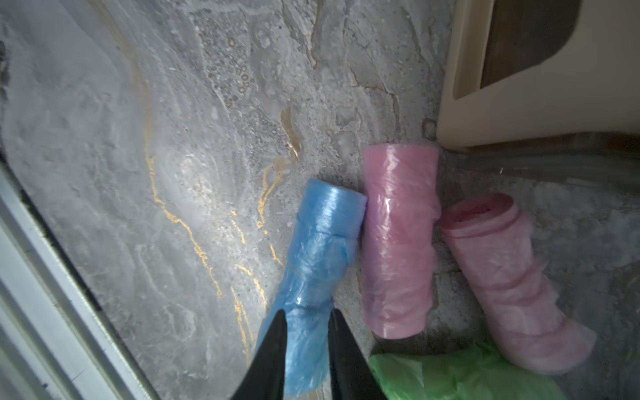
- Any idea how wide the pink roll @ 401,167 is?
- 39 mm
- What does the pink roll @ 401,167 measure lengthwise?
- Around 103 mm, longest side.
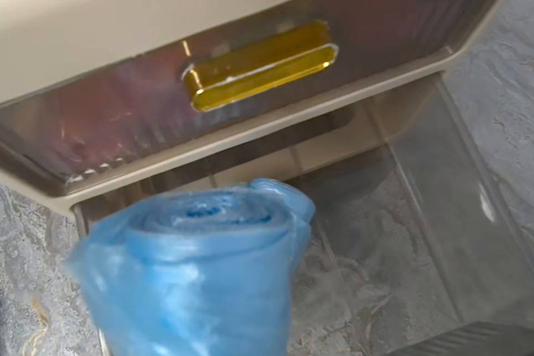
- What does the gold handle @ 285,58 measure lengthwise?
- Around 48 mm, longest side.
